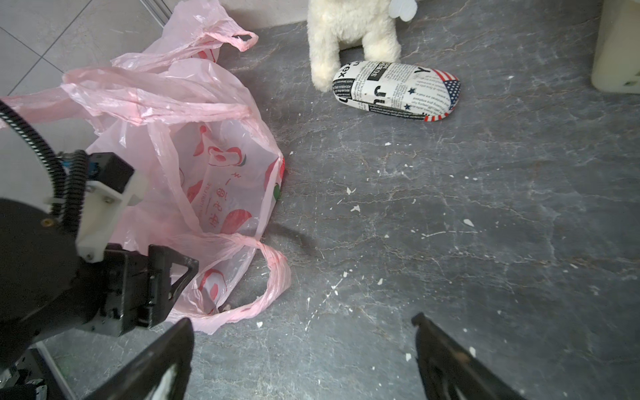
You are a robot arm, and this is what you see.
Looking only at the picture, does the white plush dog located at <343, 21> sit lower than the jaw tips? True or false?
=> False
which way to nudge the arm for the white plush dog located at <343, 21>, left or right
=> Right
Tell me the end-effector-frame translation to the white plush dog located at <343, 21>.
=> 41 mm right; 150 mm up; 281 mm forward
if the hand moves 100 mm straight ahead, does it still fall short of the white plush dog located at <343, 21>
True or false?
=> True
